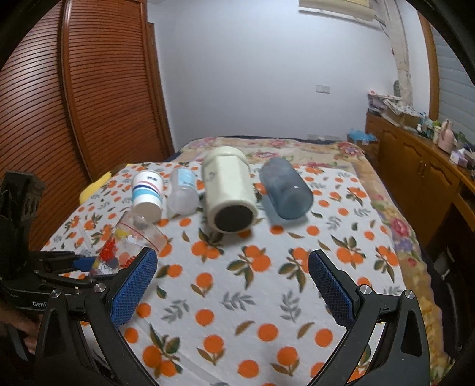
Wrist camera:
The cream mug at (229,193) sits 23 centimeters from the camera.
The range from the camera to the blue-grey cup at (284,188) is 26 centimeters.
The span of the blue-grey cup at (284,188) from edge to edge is 6 centimeters.
